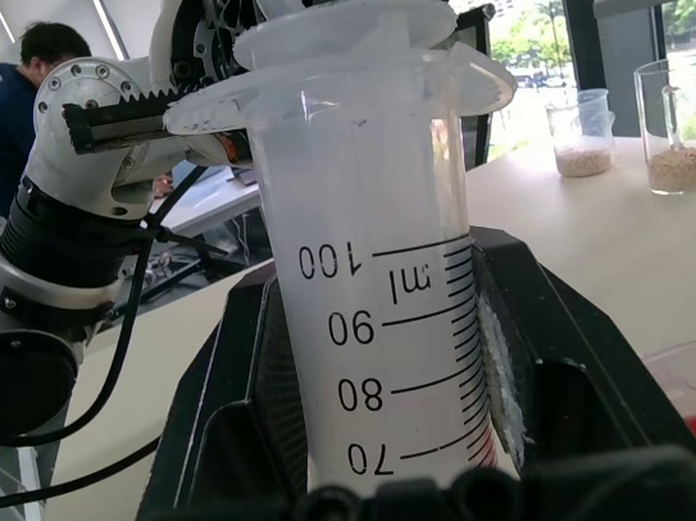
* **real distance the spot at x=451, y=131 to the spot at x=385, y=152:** 1.3 cm
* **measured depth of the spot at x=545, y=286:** 7.0 cm
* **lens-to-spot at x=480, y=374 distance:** 8.1 cm
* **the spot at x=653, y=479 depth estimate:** 6.0 cm
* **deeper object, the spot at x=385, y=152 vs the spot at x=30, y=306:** the spot at x=30, y=306
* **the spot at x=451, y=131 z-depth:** 7.7 cm
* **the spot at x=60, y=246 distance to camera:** 23.0 cm
